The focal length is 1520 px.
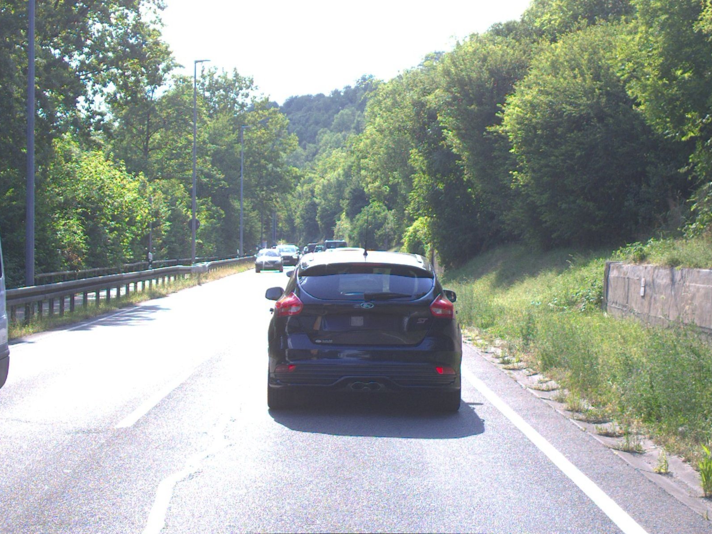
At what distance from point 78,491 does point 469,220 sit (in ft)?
157

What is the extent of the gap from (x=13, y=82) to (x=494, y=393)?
76.6 feet

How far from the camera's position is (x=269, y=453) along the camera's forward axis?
10935 mm

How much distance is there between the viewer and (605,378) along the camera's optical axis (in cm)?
1618

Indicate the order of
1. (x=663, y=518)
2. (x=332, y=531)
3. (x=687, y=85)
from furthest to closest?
(x=687, y=85) → (x=663, y=518) → (x=332, y=531)

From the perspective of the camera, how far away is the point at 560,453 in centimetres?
1116

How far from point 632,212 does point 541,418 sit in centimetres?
2548

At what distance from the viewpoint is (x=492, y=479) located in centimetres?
987

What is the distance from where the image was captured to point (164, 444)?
37.6 ft

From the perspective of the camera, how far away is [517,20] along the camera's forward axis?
5066 centimetres

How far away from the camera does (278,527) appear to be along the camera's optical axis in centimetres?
809

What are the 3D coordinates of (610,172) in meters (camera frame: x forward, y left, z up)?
(37.51, -6.27, 2.30)

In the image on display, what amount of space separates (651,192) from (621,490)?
30205 mm

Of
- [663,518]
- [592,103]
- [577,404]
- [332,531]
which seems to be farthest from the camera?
[592,103]

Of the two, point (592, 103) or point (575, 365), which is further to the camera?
point (592, 103)

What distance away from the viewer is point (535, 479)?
987 centimetres

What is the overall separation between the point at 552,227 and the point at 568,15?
8107 mm

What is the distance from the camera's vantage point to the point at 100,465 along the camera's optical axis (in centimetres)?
1040

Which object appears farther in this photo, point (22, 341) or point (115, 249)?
point (115, 249)

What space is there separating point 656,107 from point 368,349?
1993 cm

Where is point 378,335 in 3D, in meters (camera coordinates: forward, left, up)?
(13.18, -0.19, -0.59)

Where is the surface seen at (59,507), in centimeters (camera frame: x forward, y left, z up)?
(869, 169, -136)

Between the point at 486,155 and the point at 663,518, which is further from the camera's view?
the point at 486,155
